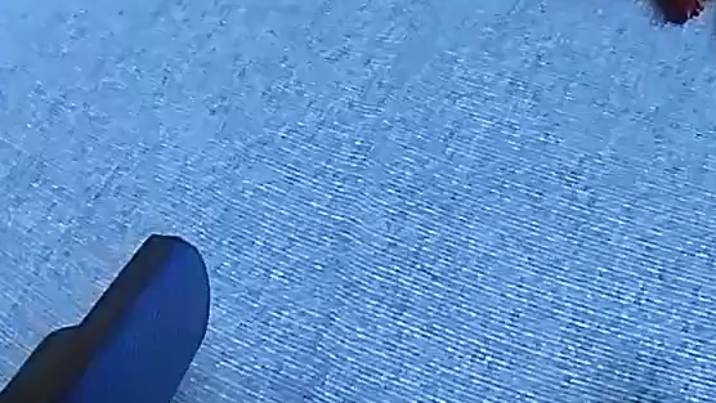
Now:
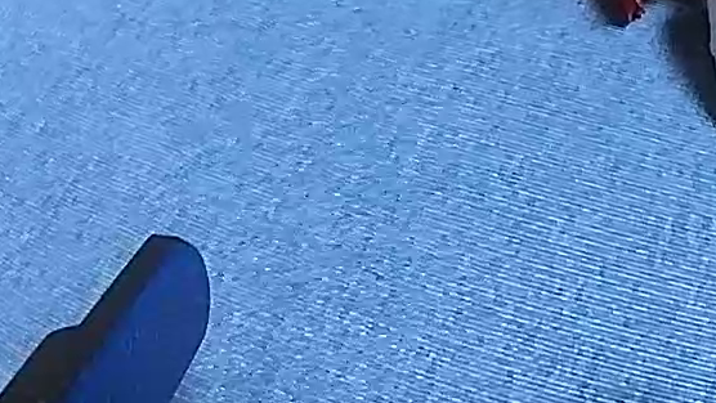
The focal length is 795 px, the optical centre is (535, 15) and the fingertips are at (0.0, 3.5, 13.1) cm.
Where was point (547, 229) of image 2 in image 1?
[607, 230]
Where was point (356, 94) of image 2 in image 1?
[412, 87]
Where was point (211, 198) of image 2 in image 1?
[262, 192]
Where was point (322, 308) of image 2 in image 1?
[375, 308]
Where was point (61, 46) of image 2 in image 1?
[101, 29]
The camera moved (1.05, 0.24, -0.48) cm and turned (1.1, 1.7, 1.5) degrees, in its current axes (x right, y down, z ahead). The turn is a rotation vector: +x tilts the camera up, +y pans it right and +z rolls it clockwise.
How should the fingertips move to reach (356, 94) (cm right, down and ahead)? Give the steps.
Match in image 1: (412, 87)
Lens distortion: too large to triangulate
Depth by eye ≈ 21.8 cm
Right of the camera = (x − centre x) × depth / focal length = (356 − 535) × 21.8 / 795 = -4.9 cm
Down from the camera = (y − centre y) × depth / focal length = (94 − 15) × 21.8 / 795 = 2.2 cm
From the fingertips = (right, down, depth) − fingertips = (-4.9, 2.2, 21.8) − (0.0, 3.5, 13.1) = (-4.9, -1.3, 8.7) cm
If I closed now, would that point be between the fingertips? no
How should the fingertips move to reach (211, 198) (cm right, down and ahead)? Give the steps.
Match in image 1: (262, 192)
Lens distortion: too large to triangulate
Depth by eye ≈ 19.2 cm
Right of the camera ≈ -8.5 cm
Down from the camera ≈ 4.8 cm
From the fingertips = (right, down, depth) − fingertips = (-8.5, 4.8, 19.2) − (0.0, 3.5, 13.1) = (-8.5, 1.3, 6.1) cm
If I closed now, would that point be between the fingertips? no
